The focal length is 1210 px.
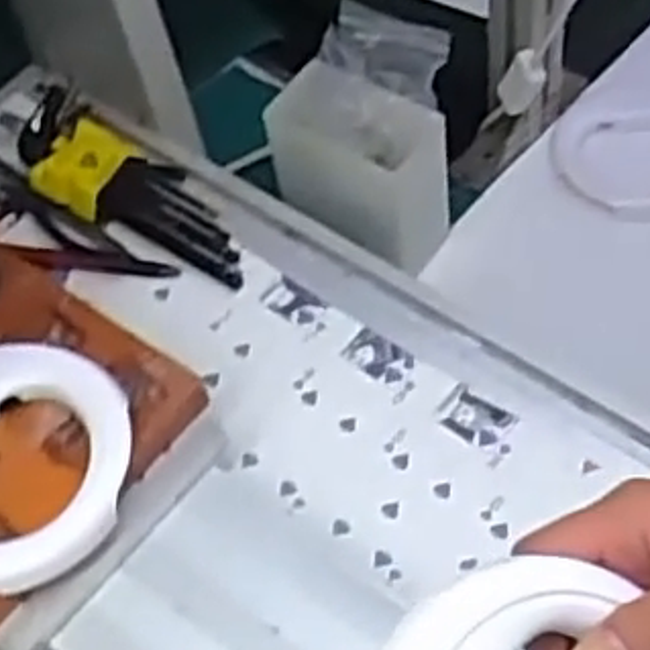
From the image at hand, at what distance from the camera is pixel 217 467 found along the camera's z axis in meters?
0.628

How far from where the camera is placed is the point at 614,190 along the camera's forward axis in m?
0.928

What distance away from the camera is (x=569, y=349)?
917 mm

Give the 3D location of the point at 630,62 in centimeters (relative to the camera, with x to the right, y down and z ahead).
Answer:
(25.2, -21.5, 101.0)

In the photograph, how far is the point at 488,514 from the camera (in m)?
0.624

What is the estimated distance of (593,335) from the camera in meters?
0.912

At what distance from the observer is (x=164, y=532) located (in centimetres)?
60.9

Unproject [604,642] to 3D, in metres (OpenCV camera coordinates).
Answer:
(0.093, 0.106, 0.392)

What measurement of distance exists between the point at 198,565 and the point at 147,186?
25.9 centimetres

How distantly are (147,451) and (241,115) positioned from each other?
0.508 meters

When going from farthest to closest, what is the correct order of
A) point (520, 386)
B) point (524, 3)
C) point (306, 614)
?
1. point (524, 3)
2. point (520, 386)
3. point (306, 614)

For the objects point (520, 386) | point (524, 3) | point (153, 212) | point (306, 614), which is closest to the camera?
point (306, 614)

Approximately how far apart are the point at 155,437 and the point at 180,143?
248 millimetres

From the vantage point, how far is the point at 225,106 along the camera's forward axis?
1065 millimetres

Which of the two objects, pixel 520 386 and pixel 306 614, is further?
pixel 520 386

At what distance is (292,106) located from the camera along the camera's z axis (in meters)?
0.864

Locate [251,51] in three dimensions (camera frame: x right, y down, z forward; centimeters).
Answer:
(-6.4, -24.1, 111.2)

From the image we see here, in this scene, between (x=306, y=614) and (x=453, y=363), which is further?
(x=453, y=363)

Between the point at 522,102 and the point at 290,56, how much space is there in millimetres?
292

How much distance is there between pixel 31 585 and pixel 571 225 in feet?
1.696

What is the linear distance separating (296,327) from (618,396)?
324 millimetres

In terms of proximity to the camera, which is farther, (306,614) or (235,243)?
(235,243)

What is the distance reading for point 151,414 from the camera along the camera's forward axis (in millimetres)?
622
